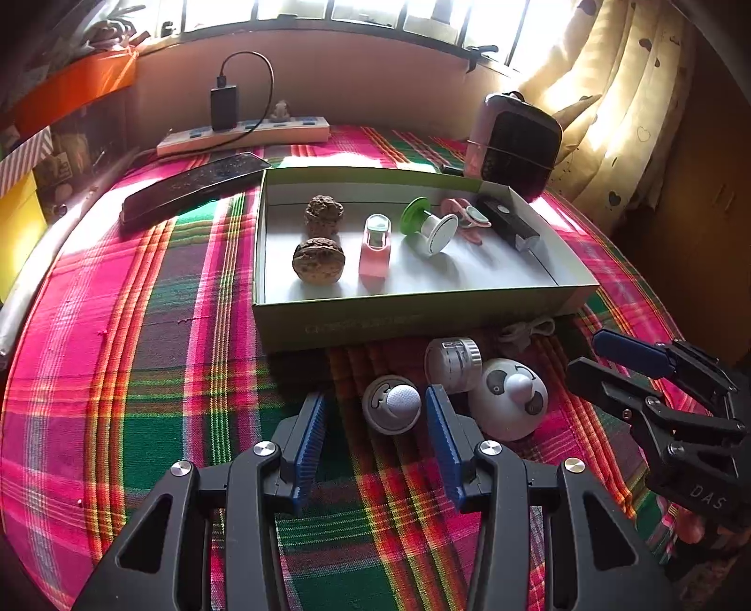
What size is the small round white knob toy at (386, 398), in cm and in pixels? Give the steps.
Physical size ≈ 2.6 cm
Opposite edges: (375, 379), (407, 431)
Apparent size = √((407 - 375)² + (431 - 379)²) = 61 px
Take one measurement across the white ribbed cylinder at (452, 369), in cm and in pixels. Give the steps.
Physical size ≈ 2.6 cm
Opposite edges: (452, 337), (452, 394)
Apparent size = 394 - 337 = 57 px
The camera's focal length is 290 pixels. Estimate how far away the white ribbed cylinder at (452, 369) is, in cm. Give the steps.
Depth = focal length · physical size / apparent size = 290 · 2.6 / 57 = 13.2 cm
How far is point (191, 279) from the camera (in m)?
0.159
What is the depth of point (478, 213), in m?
0.224
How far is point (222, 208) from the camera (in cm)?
21.2
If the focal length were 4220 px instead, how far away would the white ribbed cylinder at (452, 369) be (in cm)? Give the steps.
Depth = focal length · physical size / apparent size = 4220 · 2.6 / 57 = 192.5 cm
